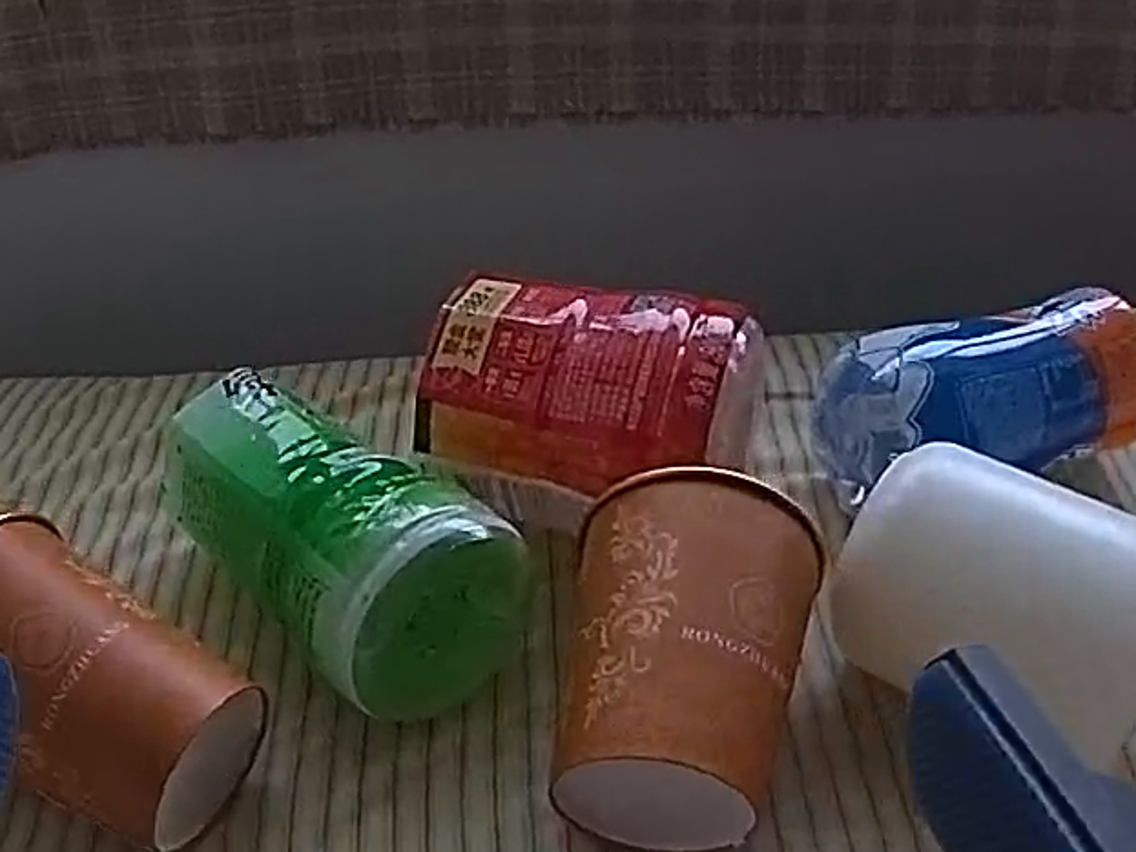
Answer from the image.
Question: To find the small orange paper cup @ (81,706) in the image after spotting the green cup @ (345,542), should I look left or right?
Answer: left

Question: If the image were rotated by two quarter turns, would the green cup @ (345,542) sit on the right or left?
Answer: right

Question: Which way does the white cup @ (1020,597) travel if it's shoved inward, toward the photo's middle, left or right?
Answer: left

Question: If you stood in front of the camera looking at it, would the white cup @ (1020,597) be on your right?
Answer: no

